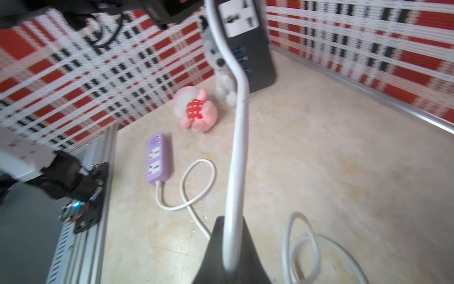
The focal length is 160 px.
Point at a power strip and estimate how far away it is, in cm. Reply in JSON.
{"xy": [238, 14], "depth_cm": 17.2}
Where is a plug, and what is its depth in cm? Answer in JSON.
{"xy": [158, 161], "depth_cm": 43.1}
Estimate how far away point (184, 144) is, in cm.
48.5
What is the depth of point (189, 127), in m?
0.511
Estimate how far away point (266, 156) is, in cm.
37.4
